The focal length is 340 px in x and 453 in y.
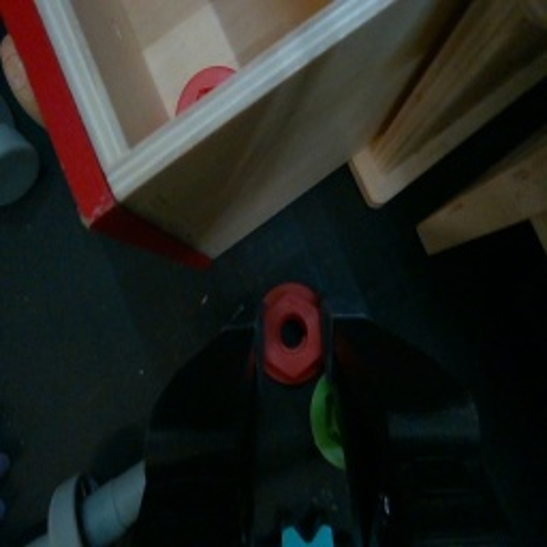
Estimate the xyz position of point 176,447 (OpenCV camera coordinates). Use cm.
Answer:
(-2.0, 2.7, 7.0)

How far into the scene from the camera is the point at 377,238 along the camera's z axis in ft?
0.525

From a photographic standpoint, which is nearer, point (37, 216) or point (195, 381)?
point (195, 381)

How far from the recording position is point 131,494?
131 millimetres

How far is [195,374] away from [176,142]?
46 mm

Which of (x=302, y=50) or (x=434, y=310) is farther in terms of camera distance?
(x=434, y=310)

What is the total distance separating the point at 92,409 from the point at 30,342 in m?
0.038

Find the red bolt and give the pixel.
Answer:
[291, 327]

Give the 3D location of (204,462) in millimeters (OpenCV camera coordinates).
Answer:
(-14, 29, 70)

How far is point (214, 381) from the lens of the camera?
84 millimetres

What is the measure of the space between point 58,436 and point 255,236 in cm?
11.3

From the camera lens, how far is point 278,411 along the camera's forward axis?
0.501 ft

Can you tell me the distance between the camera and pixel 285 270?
15.8 centimetres

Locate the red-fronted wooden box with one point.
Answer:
(97, 182)

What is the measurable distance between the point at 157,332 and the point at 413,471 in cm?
12.0

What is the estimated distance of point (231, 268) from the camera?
0.158 meters

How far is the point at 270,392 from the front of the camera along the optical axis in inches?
6.06

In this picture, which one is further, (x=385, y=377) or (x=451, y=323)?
(x=451, y=323)

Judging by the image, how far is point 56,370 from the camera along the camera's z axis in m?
0.154
